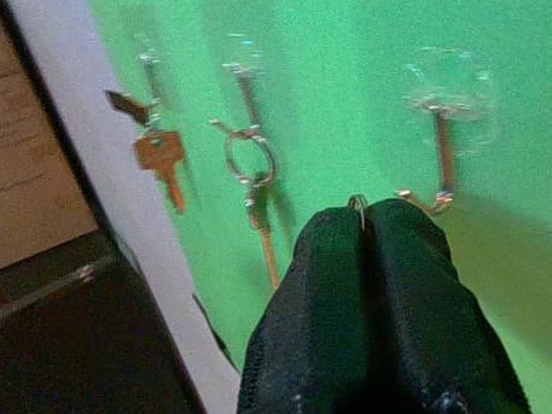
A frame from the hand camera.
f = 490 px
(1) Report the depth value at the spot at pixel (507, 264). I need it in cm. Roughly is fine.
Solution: 10
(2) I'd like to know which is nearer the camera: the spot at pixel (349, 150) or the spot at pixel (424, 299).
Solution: spot at pixel (424, 299)
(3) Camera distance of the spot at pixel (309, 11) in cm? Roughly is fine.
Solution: 12
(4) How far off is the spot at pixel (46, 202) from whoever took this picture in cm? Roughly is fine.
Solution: 75
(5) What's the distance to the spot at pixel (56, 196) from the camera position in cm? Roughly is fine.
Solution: 75
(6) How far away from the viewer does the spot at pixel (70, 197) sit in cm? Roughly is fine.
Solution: 76
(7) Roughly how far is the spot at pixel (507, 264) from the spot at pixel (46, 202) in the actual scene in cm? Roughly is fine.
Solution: 75
